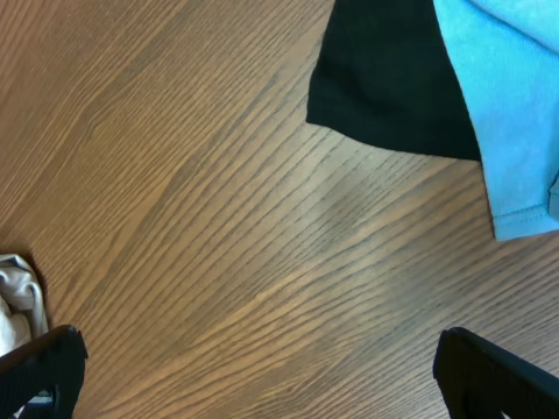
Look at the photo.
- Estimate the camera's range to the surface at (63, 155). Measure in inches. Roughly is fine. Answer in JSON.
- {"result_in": 13}
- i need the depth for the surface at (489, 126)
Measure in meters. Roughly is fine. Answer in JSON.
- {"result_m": 0.23}
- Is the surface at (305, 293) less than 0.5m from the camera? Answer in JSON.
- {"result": true}
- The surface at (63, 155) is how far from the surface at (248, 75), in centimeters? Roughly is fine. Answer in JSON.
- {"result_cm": 20}
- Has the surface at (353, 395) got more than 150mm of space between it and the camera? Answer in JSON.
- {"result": true}
